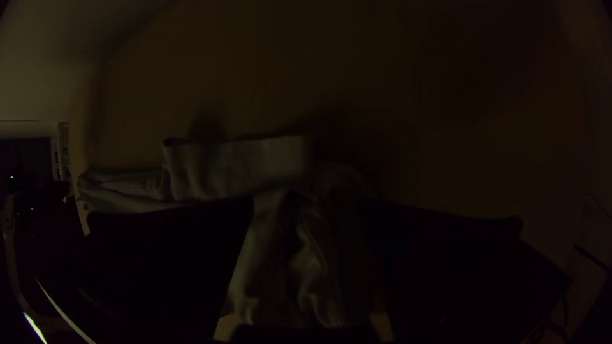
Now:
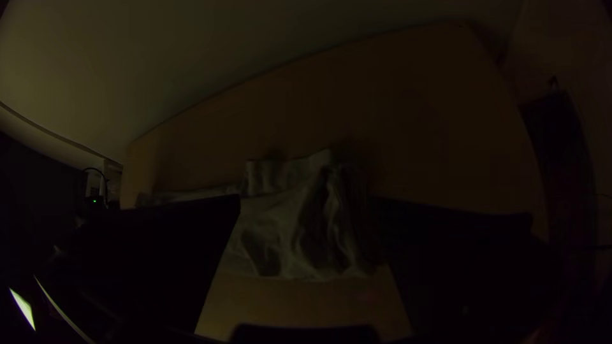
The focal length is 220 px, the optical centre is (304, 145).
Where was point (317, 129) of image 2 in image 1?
[279, 80]
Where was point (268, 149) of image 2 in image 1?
[196, 116]
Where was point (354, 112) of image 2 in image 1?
[358, 52]
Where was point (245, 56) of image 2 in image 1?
out of view
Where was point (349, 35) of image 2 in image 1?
out of view
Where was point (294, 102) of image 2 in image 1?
[240, 27]
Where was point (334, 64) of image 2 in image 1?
out of view
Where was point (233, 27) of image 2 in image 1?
out of view
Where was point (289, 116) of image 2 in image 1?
[229, 53]
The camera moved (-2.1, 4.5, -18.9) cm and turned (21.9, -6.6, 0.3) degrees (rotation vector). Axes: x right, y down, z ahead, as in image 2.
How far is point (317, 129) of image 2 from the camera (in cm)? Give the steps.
Match in image 1: (279, 80)
Lens distortion: small
Without the rotation = (279, 80) rotated by (-21.9, 6.6, -0.3) degrees = (305, 166)
Parallax in y = 166 - 129 = 37 px
Pixels from centre = 166 - 145 = 21 px
Depth = (focal length * move down - pixels from centre * move ahead) / parallax = (220 * 4.5 - 21 * (-18.9)) / 37 = (990 - (-396.9)) / 37 = 1386.9 / 37 = 37.5 cm
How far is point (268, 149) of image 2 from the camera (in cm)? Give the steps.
Match in image 1: (196, 116)
Lens distortion: too large to triangulate
Depth ≈ 40.6 cm
